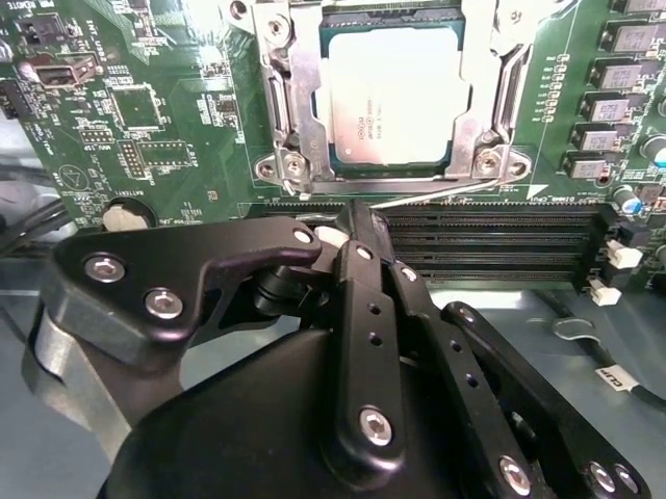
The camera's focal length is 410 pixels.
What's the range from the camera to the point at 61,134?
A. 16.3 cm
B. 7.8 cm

A.

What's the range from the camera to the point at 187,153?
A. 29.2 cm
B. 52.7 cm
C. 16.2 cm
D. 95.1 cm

C.

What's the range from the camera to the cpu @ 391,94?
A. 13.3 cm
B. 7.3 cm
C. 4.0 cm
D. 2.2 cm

A.

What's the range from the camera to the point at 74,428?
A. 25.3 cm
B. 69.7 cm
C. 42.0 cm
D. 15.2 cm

D.

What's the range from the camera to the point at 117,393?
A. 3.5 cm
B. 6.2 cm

B.

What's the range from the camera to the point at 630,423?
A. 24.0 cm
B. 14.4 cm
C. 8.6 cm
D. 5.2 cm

B.

